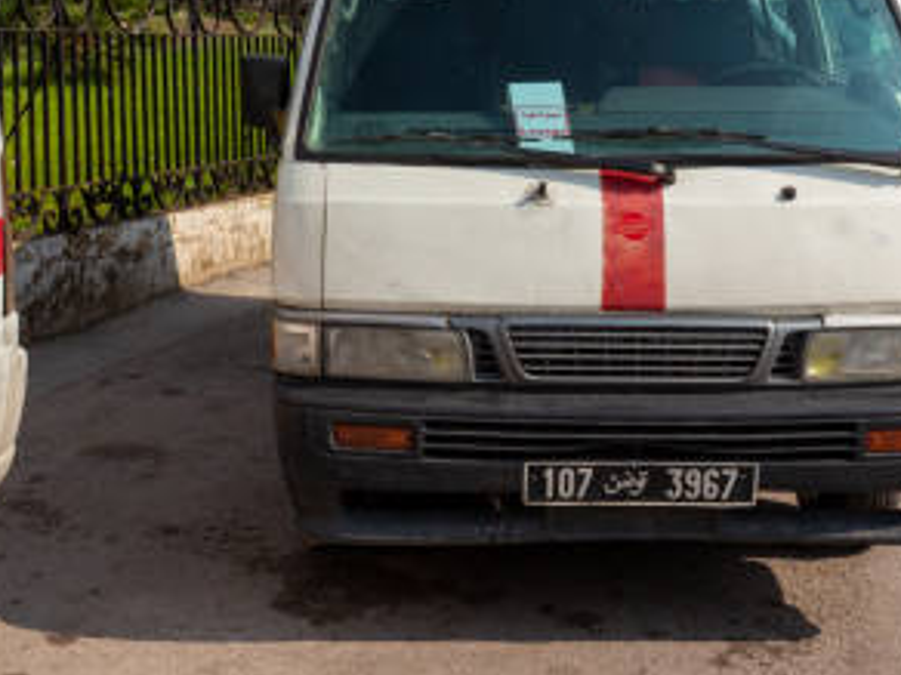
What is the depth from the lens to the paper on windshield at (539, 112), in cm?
455.9
